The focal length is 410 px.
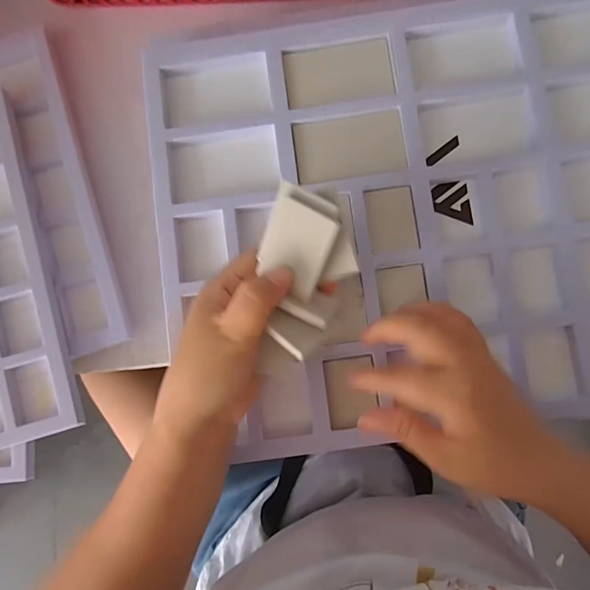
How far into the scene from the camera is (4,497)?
1.251m

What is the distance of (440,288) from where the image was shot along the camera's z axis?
0.314 meters

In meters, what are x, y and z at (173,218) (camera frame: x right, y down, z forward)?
(-0.095, -0.059, 0.348)

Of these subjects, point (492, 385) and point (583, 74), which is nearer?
point (492, 385)

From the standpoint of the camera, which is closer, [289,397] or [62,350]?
[289,397]

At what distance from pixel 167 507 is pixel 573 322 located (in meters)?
0.313

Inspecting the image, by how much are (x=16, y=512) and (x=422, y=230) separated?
1574mm

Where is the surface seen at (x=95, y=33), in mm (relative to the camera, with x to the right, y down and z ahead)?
(-213, -280, 500)

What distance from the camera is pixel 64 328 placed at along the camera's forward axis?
406 millimetres

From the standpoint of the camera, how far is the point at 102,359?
42.0 cm

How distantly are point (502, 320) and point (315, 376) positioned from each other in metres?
0.153

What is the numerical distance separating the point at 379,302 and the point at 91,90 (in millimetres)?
395

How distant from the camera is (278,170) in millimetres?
347

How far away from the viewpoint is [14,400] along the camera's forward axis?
39.0 centimetres

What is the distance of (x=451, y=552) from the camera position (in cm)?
24.6

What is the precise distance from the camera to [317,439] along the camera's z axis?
302 millimetres

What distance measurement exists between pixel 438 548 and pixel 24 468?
15.12 inches

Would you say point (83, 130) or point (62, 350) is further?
point (83, 130)

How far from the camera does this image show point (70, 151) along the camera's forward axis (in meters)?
0.458

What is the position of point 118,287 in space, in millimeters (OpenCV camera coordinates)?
(-171, -3, 424)

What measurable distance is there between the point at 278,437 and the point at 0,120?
0.416 metres

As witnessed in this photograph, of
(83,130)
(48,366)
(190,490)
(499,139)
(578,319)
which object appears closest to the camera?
(190,490)

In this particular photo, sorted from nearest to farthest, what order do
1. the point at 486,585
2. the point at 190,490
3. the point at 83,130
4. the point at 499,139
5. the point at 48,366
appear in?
the point at 486,585 → the point at 190,490 → the point at 499,139 → the point at 48,366 → the point at 83,130
